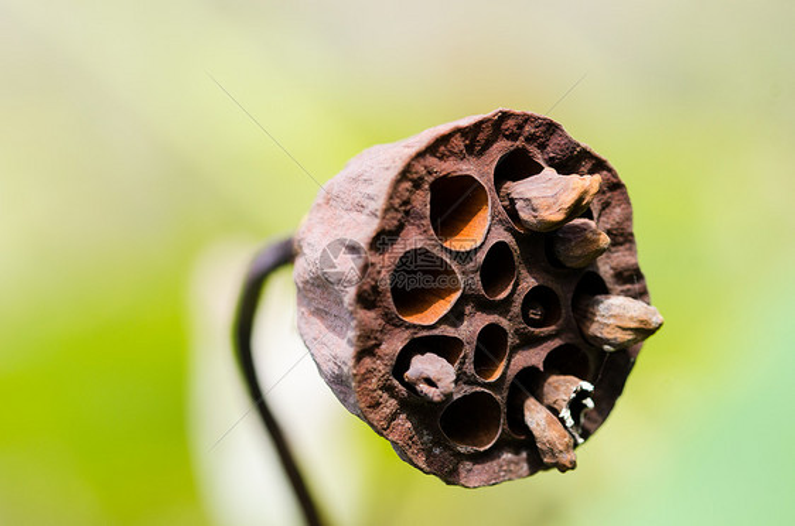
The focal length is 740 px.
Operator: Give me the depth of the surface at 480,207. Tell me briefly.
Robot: About 17.0 centimetres.
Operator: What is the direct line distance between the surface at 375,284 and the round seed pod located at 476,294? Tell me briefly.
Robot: About 2.5 centimetres, straight-line.
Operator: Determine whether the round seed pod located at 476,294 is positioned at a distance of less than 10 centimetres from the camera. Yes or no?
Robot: no
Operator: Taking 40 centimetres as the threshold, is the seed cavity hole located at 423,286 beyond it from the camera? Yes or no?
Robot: no
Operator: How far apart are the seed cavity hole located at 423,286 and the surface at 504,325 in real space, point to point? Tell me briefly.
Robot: About 2.1 centimetres apart.
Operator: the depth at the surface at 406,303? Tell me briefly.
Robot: 16.8 centimetres.
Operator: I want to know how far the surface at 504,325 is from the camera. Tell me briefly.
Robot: About 17.1 centimetres from the camera.
